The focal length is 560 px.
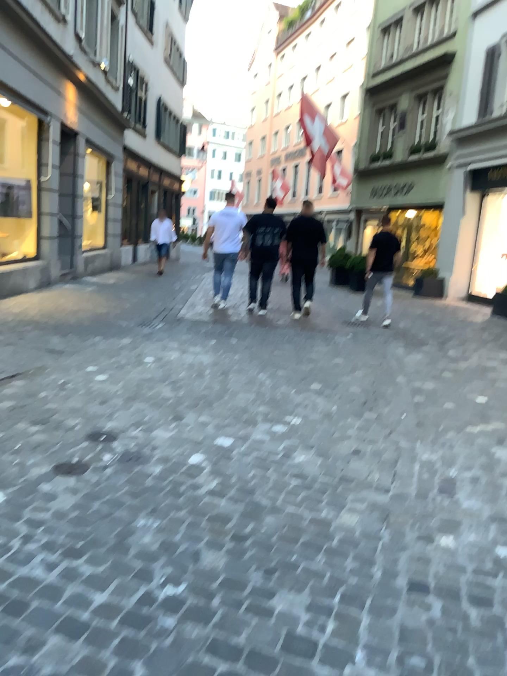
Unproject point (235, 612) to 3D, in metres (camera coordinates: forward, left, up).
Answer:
(1.82, 0.06, -0.91)

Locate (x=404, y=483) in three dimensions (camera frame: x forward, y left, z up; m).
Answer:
(2.96, -0.79, -0.80)

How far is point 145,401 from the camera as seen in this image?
3.92 m

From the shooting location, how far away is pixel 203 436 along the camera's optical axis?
3375 mm

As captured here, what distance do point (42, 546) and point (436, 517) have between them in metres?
1.71

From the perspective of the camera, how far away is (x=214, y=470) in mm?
2904

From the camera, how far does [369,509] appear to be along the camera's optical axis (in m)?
2.64

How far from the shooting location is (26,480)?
2580 mm

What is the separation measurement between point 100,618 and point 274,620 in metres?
0.54

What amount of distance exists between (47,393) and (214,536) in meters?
2.11

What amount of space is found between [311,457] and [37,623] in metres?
1.83

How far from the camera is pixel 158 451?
121 inches

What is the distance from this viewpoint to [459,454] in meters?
3.42

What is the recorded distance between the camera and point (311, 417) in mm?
3949

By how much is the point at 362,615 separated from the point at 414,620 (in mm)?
177

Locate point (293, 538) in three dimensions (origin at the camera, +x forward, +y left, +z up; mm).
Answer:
(2320, -167, -856)

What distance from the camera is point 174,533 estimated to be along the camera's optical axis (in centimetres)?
226
